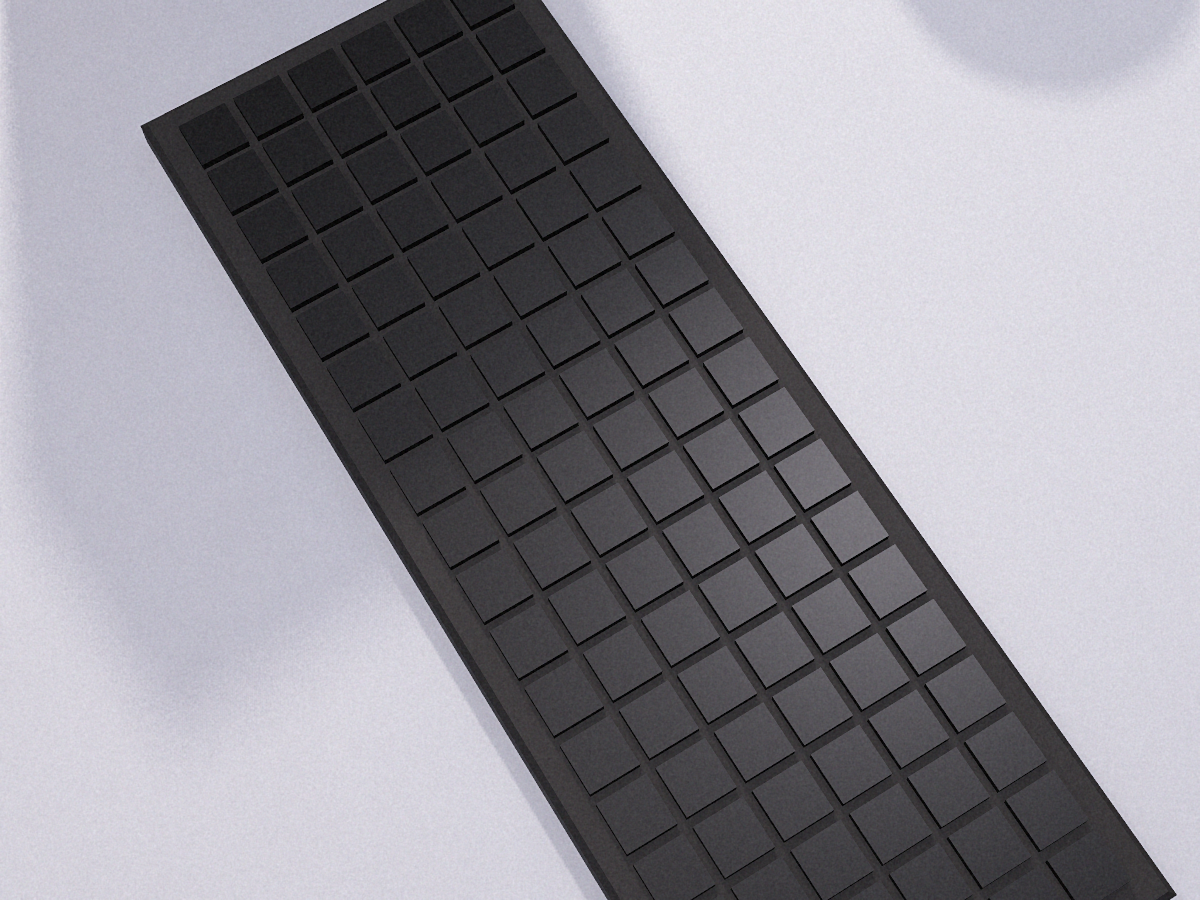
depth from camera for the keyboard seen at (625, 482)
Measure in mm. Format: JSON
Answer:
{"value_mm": 594}
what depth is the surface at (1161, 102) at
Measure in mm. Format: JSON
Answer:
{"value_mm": 656}
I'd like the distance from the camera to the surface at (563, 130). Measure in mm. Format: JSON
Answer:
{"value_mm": 634}
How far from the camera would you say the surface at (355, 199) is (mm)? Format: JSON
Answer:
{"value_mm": 625}
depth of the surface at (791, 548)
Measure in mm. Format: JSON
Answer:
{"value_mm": 583}
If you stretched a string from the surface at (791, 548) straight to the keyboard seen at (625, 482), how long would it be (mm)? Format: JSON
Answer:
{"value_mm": 52}
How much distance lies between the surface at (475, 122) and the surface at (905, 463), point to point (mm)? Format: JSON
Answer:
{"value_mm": 168}
